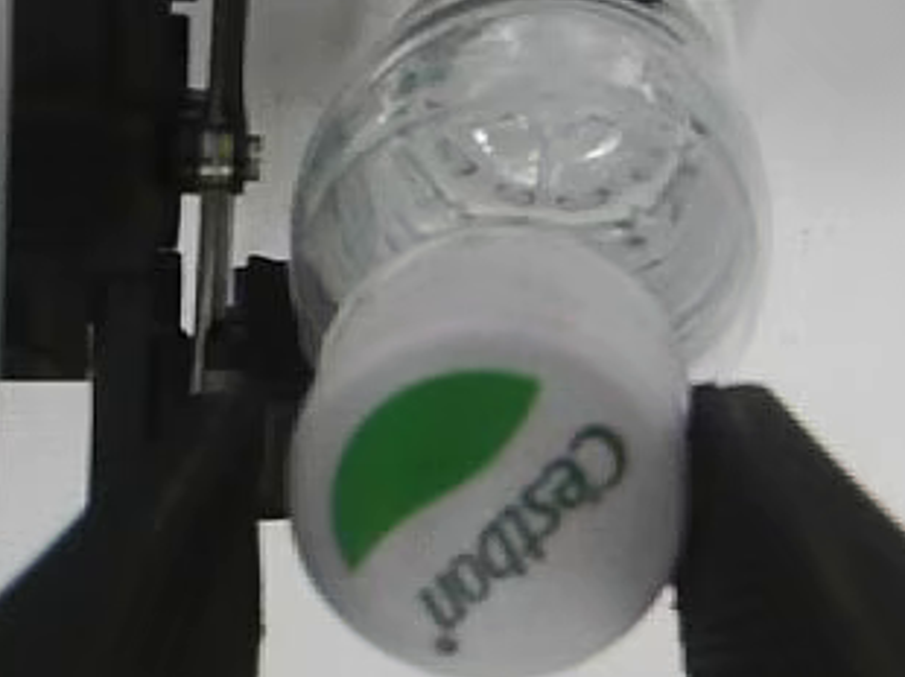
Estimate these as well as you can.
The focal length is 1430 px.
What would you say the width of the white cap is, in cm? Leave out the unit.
3.0
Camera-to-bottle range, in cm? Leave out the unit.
10.6
